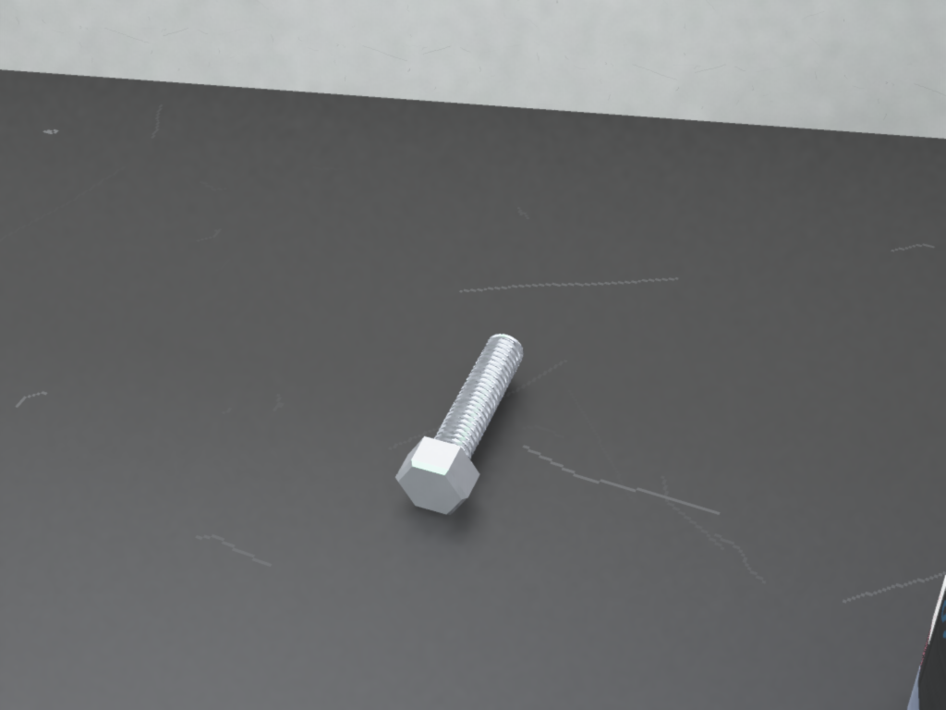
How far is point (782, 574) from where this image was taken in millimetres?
282

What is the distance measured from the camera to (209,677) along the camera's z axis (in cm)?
26.9

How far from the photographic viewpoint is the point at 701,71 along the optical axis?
0.37 metres

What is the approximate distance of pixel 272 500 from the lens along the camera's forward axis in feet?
0.98

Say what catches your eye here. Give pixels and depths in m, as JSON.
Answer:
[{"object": "bolt", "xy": [449, 455], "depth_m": 0.288}]

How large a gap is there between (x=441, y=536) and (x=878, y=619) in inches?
3.09

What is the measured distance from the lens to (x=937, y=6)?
13.84 inches

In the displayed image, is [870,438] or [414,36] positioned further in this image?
[414,36]

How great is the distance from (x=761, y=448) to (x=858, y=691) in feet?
0.18

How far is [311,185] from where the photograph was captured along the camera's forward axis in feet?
1.21

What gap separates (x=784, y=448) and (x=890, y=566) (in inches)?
1.27

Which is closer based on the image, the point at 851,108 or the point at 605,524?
the point at 605,524

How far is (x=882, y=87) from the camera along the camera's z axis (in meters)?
0.37

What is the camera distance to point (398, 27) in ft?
1.24

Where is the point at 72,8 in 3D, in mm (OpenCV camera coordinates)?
(-98, -85, 388)

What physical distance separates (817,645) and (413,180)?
0.15 meters

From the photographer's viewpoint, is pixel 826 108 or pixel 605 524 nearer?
pixel 605 524

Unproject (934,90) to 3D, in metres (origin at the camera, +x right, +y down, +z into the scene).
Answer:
(0.106, -0.061, 0.366)
